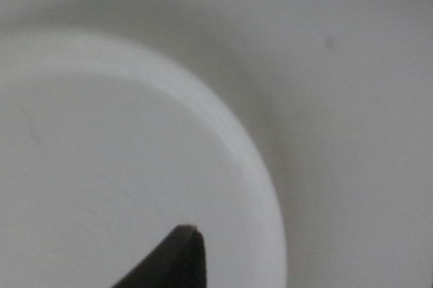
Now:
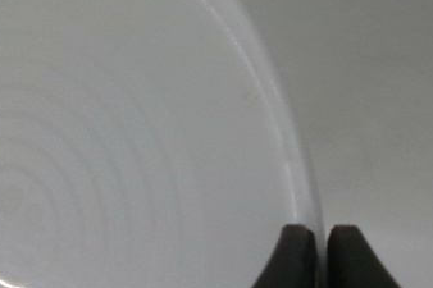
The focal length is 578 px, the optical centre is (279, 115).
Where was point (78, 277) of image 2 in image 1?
out of view
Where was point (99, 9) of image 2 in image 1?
out of view
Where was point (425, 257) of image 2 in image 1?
[107, 207]
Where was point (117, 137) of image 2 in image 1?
out of view
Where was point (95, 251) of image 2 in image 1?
out of view
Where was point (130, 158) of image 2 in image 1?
out of view
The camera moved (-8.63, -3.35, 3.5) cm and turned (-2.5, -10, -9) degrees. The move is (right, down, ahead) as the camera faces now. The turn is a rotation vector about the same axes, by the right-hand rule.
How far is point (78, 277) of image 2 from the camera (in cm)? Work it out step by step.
Match in image 1: out of view, so can't triangulate
Depth ≈ 14.2 cm
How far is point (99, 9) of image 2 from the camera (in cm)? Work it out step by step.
Match in image 1: out of view, so can't triangulate
Depth ≈ 13.9 cm
